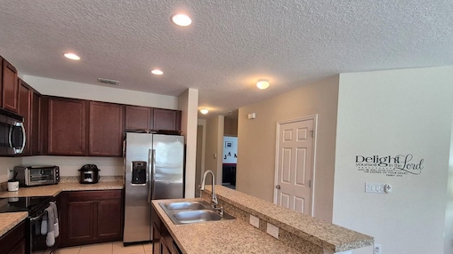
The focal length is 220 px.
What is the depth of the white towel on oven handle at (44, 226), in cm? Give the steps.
Edges: (44, 214), (43, 235)
Actual span ~ 20.3 cm
Span in pixels = sqrt((44 - 43)**2 + (235 - 214)**2) = 21 px
Depth = focal length * actual span / span in pixels = 220 * 20.3 / 21 = 212.7 cm
